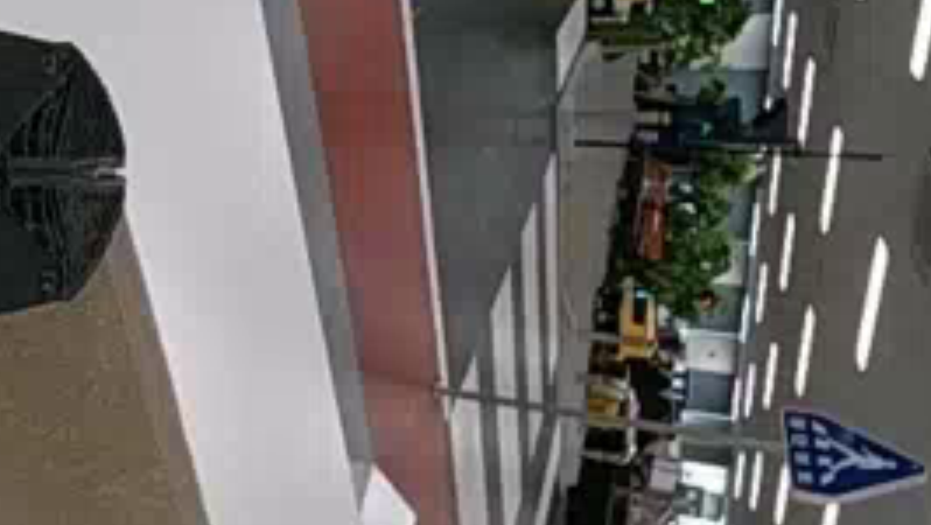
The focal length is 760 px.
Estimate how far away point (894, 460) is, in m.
2.98
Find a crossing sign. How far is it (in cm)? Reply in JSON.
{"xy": [848, 467], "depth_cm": 296.6}
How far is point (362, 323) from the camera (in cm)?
293.1
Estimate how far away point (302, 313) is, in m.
0.57
